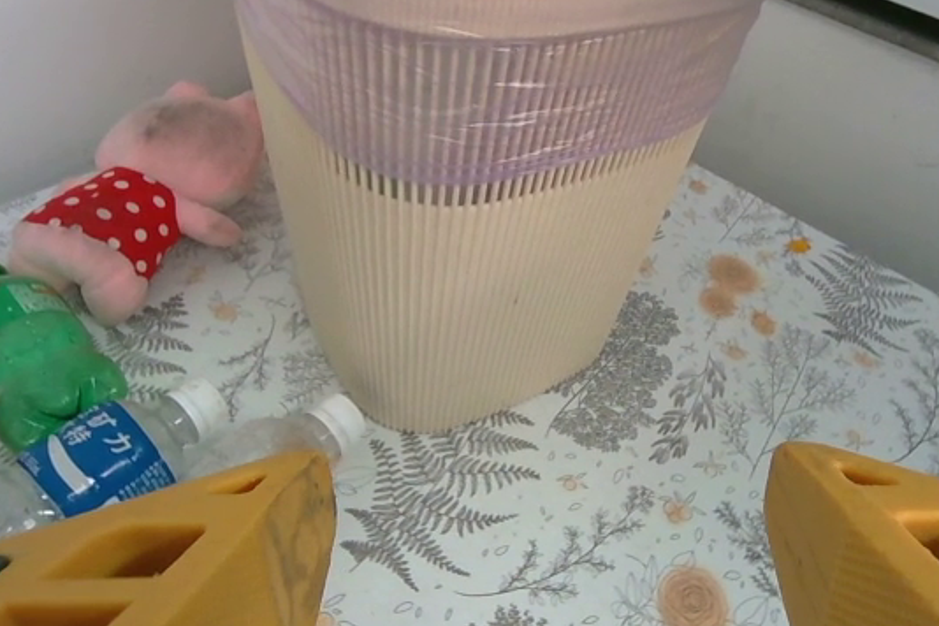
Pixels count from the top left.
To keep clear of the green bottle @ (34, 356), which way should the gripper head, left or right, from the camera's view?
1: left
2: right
2: right
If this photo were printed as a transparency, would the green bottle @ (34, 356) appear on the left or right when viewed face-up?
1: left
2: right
1: left
